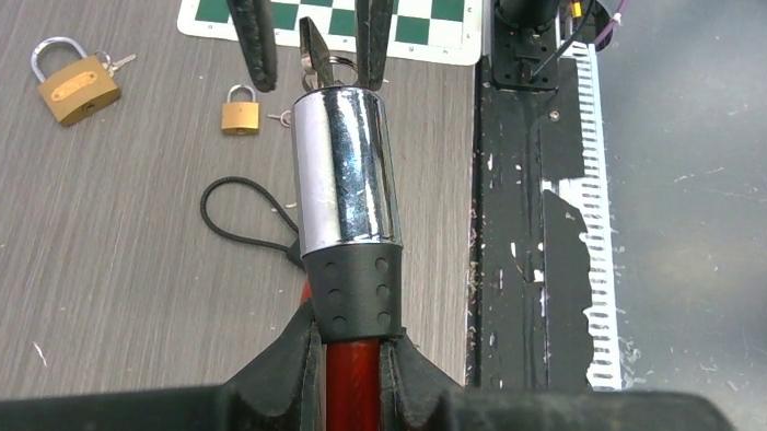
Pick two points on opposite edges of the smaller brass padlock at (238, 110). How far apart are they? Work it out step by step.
True size: about 3.7 cm
Edges: (222, 110), (258, 110)
Size in pixels = 258 - 222 = 36 px
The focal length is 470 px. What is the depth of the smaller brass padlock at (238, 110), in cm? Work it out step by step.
Depth = focal length * true size / size in pixels = 470 * 3.7 / 36 = 48.3 cm
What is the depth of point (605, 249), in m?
0.457
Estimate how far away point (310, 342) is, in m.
0.107
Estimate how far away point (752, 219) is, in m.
0.472
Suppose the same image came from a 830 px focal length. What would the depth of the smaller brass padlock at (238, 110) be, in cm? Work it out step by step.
Depth = focal length * true size / size in pixels = 830 * 3.7 / 36 = 85.3 cm
